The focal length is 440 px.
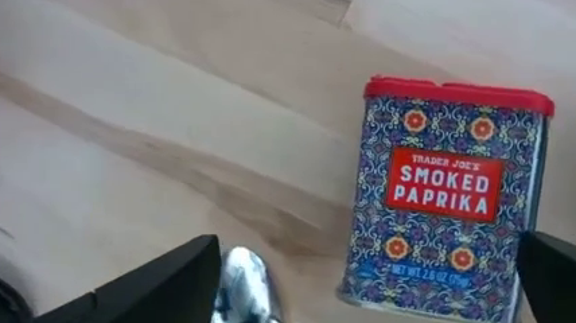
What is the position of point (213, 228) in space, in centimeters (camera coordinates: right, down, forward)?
(-3.5, 3.2, 21.5)

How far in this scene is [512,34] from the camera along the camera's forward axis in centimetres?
18.2

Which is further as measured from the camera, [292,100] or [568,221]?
[292,100]

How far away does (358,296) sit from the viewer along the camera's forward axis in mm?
150

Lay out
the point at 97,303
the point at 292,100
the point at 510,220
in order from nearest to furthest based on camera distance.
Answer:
the point at 97,303 → the point at 510,220 → the point at 292,100

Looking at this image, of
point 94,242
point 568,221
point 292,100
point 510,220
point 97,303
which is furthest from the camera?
point 94,242

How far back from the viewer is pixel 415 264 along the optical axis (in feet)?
0.47

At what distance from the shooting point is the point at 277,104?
8.25 inches

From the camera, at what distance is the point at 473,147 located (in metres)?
0.14

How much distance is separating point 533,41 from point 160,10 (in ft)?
0.58

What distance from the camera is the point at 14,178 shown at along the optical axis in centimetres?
24.7

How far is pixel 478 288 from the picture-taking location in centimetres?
13.8

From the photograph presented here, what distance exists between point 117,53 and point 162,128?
46 millimetres

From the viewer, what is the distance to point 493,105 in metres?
0.14

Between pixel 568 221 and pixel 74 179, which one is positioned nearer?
pixel 568 221

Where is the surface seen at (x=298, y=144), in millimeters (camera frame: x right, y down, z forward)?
(5, -8, 206)

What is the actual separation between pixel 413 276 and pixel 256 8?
0.14m

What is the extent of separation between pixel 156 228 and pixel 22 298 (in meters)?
0.08

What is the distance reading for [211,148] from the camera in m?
0.22

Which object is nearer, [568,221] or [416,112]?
[416,112]

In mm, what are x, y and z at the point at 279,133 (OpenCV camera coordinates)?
(-3, -13, 208)

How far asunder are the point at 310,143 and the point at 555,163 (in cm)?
10.7

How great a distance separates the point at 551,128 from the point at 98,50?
22.0 centimetres
